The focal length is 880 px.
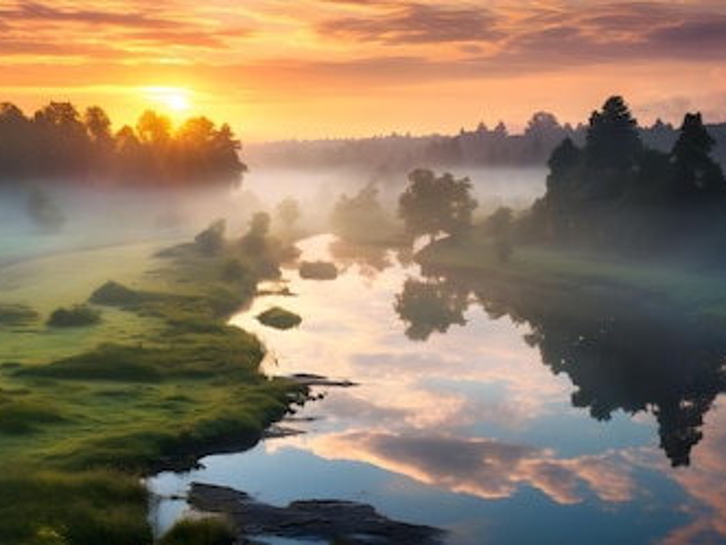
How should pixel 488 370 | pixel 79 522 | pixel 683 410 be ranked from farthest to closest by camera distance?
pixel 488 370 → pixel 683 410 → pixel 79 522

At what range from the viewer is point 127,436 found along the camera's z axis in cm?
4613

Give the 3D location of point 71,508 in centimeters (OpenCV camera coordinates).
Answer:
(-1235, 1004, 3608)

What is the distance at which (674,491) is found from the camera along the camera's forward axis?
45.3 meters

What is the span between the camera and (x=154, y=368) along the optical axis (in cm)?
6088

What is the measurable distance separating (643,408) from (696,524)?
21.5m

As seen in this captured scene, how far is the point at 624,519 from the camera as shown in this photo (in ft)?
135

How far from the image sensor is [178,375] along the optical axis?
200 ft

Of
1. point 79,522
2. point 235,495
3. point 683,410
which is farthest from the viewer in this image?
point 683,410

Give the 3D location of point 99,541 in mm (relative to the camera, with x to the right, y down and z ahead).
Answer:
(-10649, 10915, 34598)

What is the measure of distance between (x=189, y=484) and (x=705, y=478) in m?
26.3

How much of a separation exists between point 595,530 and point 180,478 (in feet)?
64.4

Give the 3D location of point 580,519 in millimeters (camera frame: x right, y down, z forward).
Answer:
(9587, 11046, 40898)

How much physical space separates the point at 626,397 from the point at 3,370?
43600 millimetres

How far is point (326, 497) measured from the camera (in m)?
42.4

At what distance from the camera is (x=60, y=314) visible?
2995 inches

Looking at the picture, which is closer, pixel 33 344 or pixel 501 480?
pixel 501 480

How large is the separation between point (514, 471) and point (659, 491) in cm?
682

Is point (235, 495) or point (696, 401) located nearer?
point (235, 495)

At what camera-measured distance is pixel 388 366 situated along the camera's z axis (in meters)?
71.5

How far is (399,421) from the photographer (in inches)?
2195

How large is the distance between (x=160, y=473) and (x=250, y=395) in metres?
13.2

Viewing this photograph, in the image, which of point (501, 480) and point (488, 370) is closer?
point (501, 480)
